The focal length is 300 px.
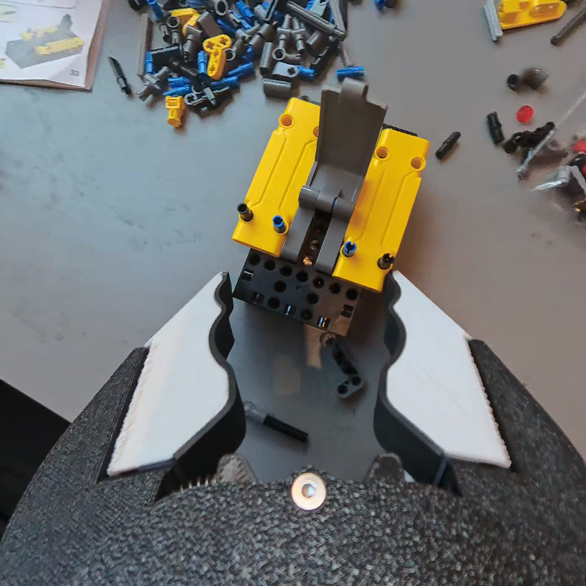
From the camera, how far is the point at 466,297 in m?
0.152

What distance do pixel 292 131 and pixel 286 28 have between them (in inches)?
3.43

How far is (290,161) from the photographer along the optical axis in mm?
135

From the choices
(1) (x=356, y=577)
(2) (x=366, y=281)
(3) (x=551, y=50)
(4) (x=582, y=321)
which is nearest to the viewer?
(1) (x=356, y=577)

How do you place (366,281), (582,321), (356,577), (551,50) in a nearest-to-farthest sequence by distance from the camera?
1. (356,577)
2. (366,281)
3. (582,321)
4. (551,50)

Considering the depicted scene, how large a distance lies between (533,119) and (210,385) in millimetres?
217

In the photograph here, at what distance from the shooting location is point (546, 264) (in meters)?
0.150

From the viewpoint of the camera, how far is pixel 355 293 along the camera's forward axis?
13.7 centimetres

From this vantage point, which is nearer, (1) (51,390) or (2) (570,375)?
(2) (570,375)

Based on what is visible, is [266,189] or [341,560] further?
[266,189]

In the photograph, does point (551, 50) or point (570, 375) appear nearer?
point (570, 375)

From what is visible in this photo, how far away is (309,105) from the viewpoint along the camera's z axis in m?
0.137

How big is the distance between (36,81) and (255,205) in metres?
0.170

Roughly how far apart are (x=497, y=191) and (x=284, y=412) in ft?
0.549

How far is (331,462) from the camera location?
148mm

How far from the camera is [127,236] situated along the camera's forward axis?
0.574 ft

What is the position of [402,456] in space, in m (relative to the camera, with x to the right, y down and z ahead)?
(0.026, 0.039, 0.067)

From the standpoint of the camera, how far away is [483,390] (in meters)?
0.071

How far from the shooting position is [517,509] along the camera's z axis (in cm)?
4.9

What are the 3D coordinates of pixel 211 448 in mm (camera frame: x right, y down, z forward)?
(-18, 35, 67)

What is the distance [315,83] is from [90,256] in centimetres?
16.3

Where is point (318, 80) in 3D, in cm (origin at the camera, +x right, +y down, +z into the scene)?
(1.6, -12.5, 17.7)

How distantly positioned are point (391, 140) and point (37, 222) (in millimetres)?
198
